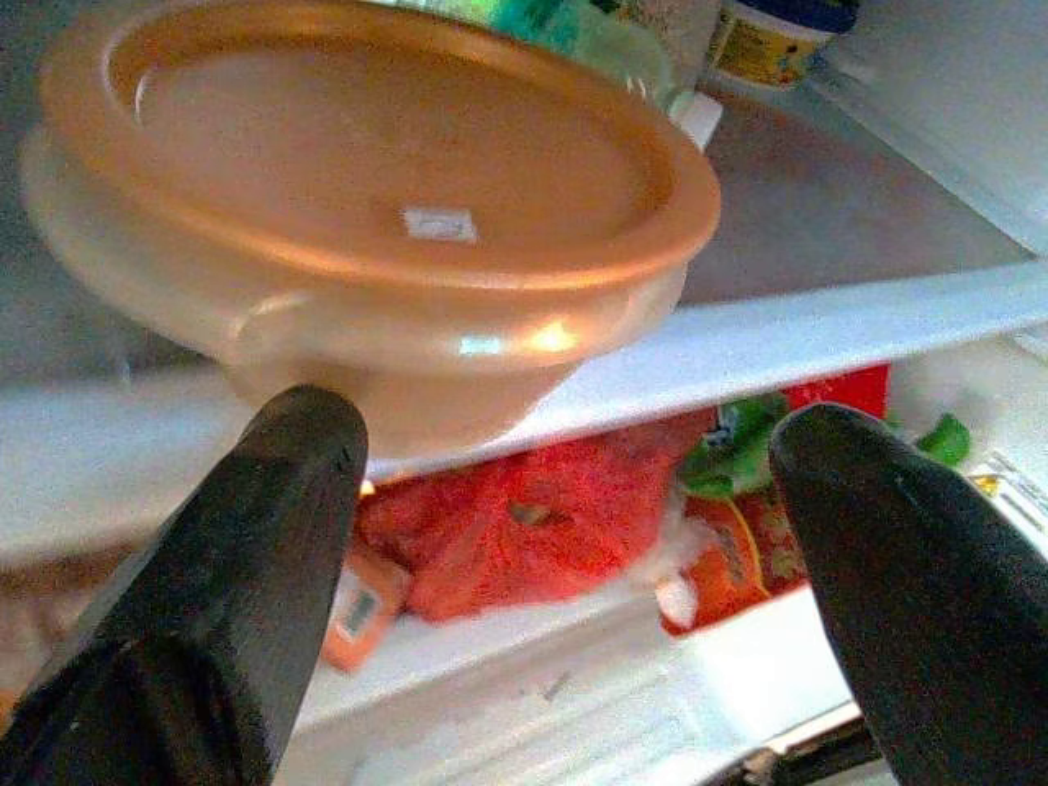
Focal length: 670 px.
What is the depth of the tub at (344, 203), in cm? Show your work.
Actual size ~ 10.6 cm
Edge pixels: (41, 70), (641, 333)
Size in pixels = sqrt((641 - 41)**2 + (333 - 70)**2) = 655 px
Depth = focal length * actual size / size in pixels = 670 * 10.6 / 655 = 10.8 cm
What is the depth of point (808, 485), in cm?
9.1
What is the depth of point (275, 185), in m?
0.11
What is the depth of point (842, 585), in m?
0.08
